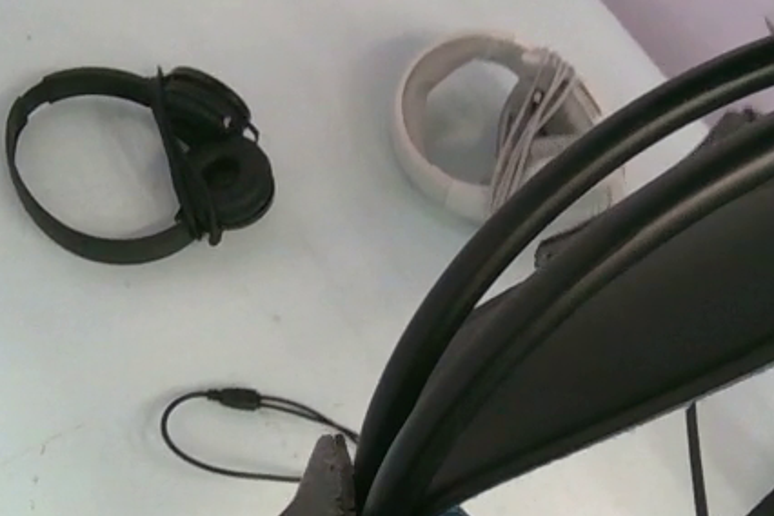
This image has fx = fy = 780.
From where the picture was taken, the white headphones at (551, 111) is about 640 mm away.
Side to side, the width of the small black headphones at (220, 166) is about 184 mm.
